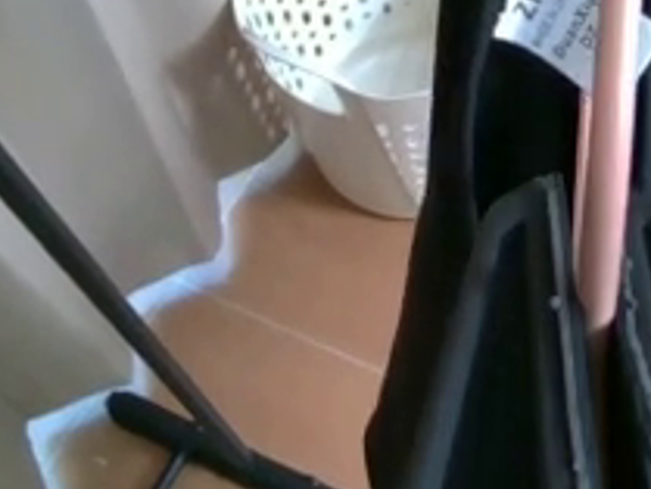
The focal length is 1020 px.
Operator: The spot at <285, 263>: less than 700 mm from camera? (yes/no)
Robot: no
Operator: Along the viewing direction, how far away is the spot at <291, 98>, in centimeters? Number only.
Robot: 115.6
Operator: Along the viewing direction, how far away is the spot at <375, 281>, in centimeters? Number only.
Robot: 134.7
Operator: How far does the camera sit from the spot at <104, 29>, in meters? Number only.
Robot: 1.006
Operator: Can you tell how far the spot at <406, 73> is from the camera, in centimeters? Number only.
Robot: 146.4
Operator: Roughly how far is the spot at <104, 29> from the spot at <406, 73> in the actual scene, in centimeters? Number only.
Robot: 56.1
